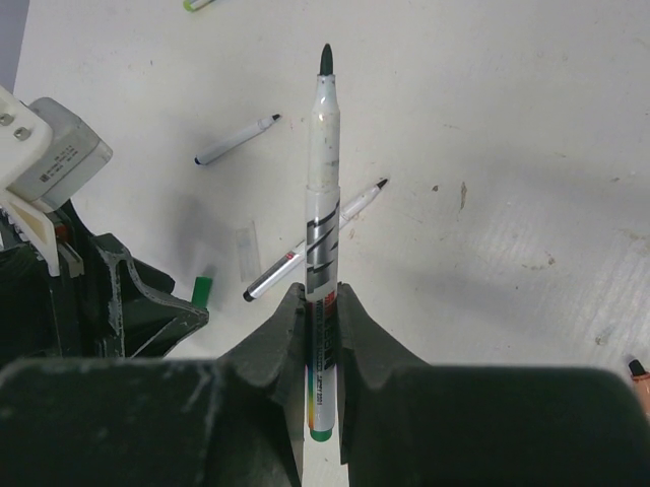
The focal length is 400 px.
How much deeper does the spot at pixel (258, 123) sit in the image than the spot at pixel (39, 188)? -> 11.7 centimetres
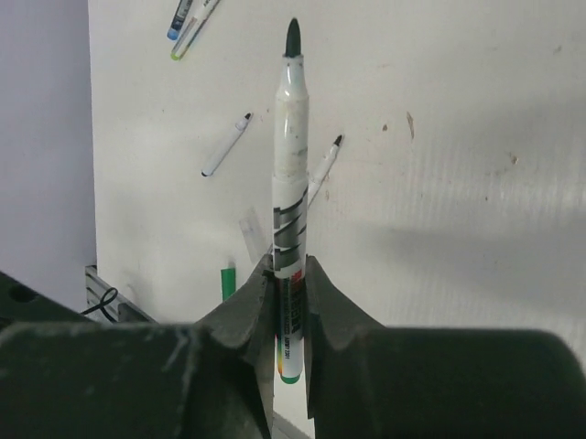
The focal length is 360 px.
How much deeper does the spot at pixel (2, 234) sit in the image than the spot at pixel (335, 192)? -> 38.2 centimetres
